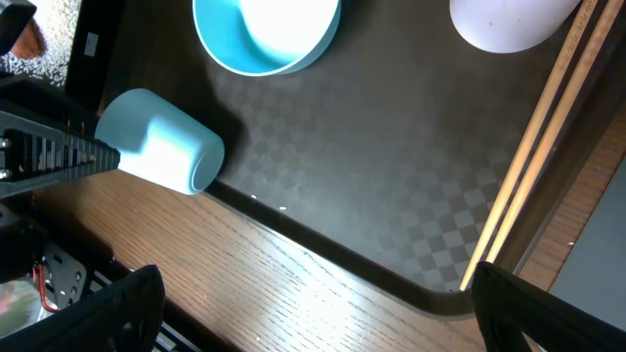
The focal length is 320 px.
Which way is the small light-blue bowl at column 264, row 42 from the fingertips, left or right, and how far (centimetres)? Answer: Around 4.2 centimetres left.
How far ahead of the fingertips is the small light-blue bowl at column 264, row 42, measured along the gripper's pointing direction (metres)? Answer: 0.229 metres from the fingertips.
